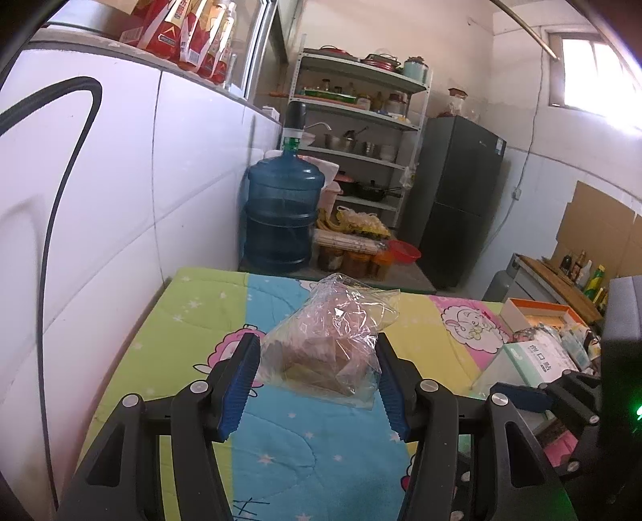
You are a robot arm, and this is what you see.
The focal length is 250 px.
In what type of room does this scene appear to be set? A kitchen
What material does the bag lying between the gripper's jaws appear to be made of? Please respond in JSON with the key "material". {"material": "clear plastic"}
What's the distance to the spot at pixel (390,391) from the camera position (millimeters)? about 83 mm
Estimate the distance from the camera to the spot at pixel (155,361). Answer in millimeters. about 177 mm
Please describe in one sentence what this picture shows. Black robotic gripper arms extend toward a transparent bag on a colorful patterned cloth, with a large blue water bottle, a metal shelf of cookware and a dark refrigerator in the background.
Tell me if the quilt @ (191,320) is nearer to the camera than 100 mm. no
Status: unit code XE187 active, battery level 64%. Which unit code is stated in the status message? XE187
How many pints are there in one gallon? Eight pints
